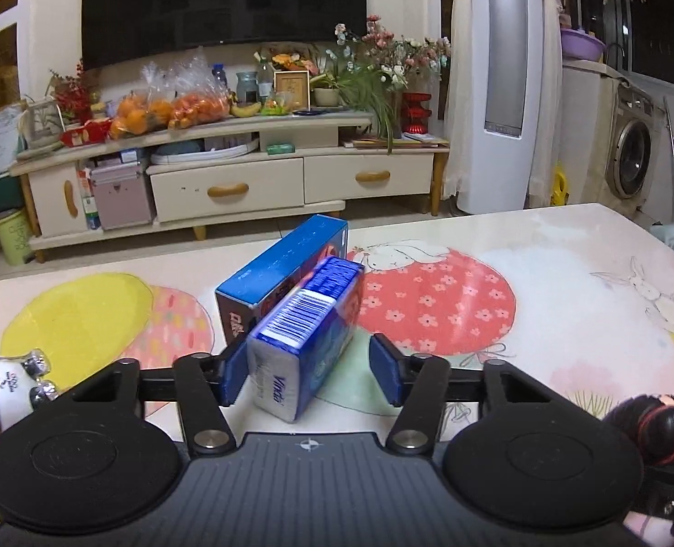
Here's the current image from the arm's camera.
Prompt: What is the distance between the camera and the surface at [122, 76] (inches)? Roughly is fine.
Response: 40 in

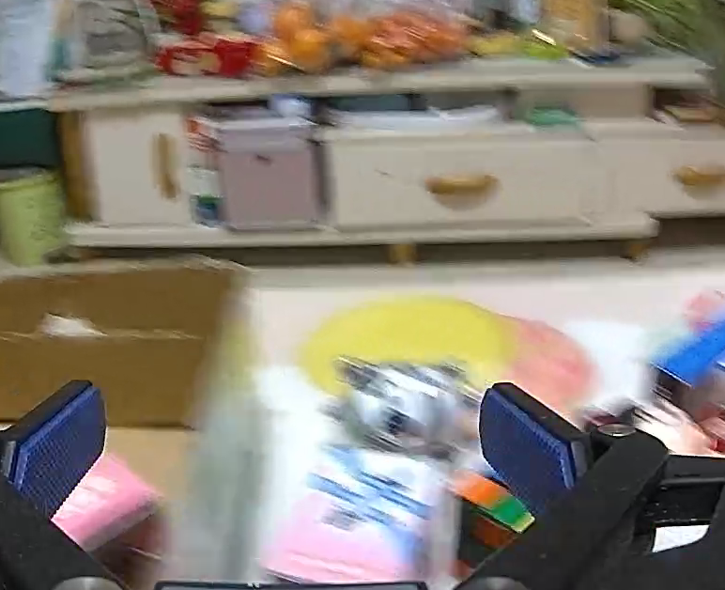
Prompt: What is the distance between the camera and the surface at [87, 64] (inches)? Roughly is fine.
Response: 58 in

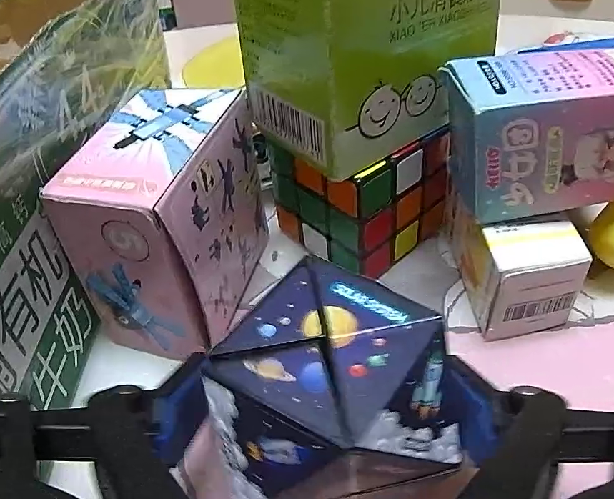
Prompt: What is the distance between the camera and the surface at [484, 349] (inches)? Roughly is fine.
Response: 8 in

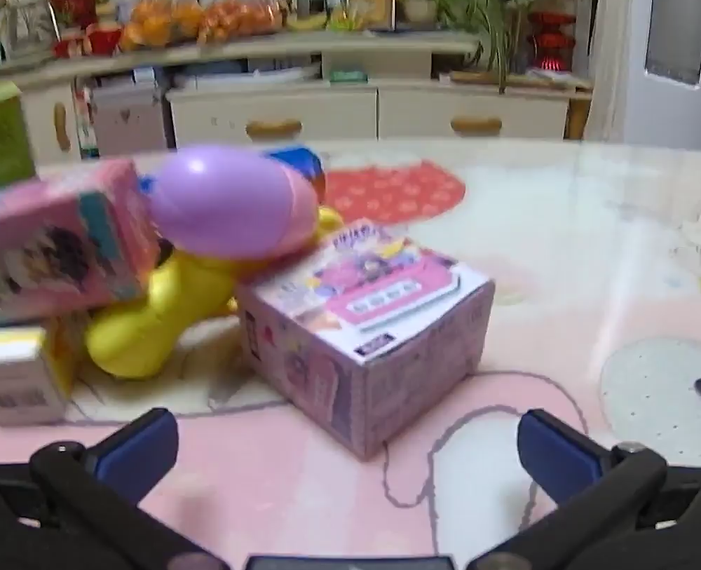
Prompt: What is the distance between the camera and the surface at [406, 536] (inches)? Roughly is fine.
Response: 6 in

